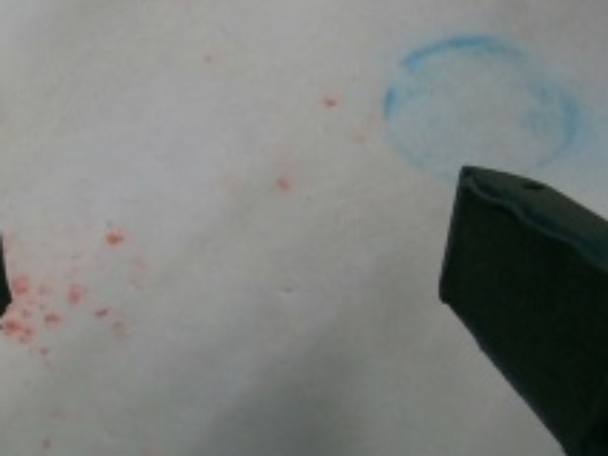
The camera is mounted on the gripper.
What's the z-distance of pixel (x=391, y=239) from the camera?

Roughly 5.9 in from the viewpoint.

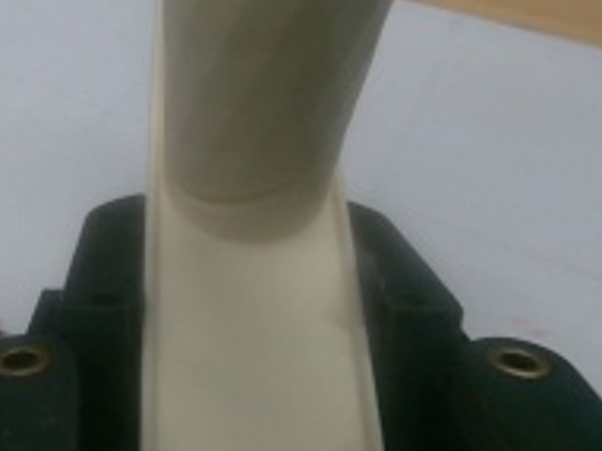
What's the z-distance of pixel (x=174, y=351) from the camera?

Roughly 3.2 in from the viewpoint.

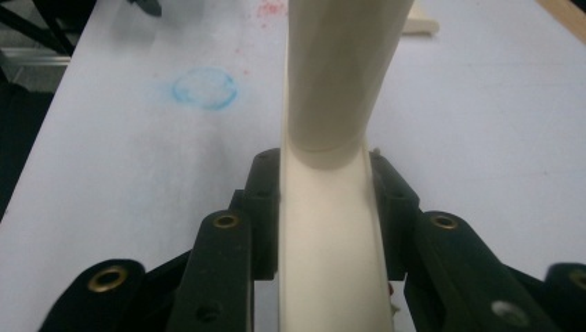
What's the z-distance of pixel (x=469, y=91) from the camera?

Roughly 10.1 in from the viewpoint.

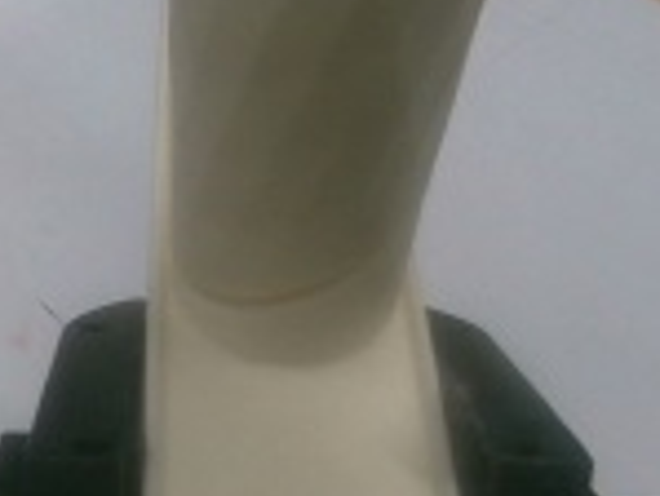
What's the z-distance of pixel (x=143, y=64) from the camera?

Roughly 13.7 in from the viewpoint.

